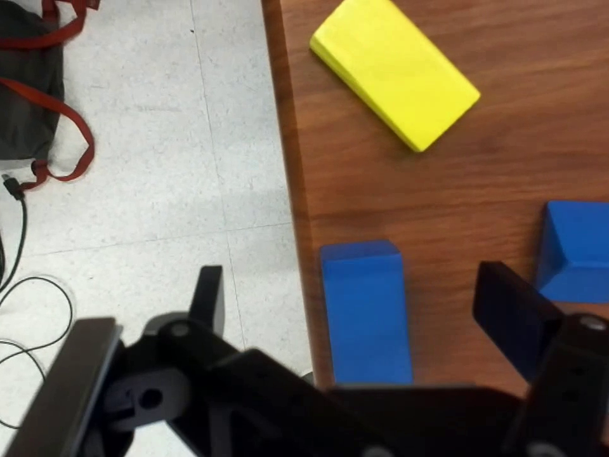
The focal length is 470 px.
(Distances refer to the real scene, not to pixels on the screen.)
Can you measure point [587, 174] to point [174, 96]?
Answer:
0.842m
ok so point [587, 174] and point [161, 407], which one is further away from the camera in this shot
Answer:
Point [587, 174]
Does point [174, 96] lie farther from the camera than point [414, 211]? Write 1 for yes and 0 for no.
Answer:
1
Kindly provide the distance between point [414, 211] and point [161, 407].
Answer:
0.122m
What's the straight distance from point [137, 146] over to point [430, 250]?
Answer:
0.848m
